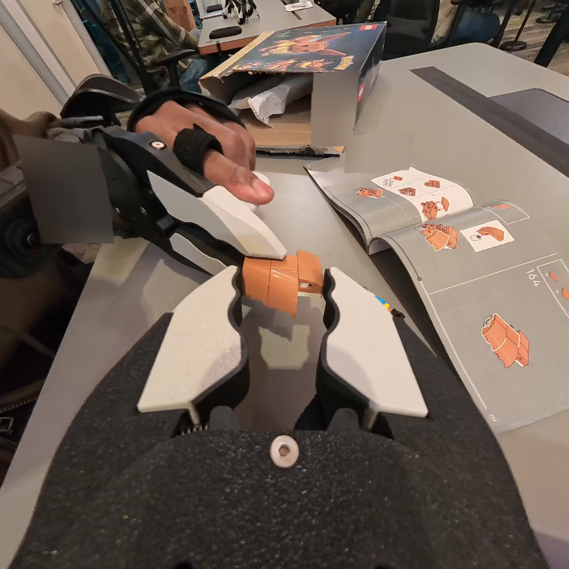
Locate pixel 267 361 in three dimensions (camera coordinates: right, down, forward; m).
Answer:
(-0.014, 0.064, 0.197)

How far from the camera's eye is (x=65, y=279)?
27.2cm

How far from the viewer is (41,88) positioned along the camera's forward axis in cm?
208.2

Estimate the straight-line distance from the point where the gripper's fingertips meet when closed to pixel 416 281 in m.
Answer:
0.109

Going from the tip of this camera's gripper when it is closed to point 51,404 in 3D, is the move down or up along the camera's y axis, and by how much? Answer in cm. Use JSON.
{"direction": "down", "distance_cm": 10.8}

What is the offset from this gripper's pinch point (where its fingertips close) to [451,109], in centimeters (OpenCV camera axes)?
(27.1, -27.5, 24.3)

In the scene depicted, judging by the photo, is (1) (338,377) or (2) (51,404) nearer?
(1) (338,377)

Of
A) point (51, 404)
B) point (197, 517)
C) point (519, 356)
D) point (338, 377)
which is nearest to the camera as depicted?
point (197, 517)

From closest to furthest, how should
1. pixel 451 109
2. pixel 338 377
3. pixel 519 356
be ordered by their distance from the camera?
pixel 338 377
pixel 519 356
pixel 451 109

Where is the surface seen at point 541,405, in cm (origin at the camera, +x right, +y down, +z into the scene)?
(16.8, 7.9, 15.6)

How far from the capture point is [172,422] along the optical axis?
0.058 m

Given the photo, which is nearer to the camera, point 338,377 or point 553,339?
point 338,377

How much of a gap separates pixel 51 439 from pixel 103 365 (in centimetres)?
5.8

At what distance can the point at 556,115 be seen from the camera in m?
0.343

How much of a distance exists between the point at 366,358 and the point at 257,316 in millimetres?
154

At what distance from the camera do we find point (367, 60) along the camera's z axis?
37.0 cm

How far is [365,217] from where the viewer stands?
24.4 centimetres

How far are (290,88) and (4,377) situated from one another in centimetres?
53.0

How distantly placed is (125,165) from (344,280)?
0.144 metres

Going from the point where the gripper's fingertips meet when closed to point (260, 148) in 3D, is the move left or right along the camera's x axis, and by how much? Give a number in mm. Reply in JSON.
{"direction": "left", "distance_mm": 36}

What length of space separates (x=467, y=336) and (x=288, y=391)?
0.446 feet

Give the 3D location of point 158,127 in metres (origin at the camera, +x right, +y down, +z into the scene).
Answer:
(-0.082, -0.102, 0.156)

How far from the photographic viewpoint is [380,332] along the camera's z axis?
0.085 metres

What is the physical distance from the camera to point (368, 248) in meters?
0.238

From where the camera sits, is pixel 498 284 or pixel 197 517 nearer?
pixel 197 517

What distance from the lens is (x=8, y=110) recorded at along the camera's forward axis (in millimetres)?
1755

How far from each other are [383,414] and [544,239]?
0.237m
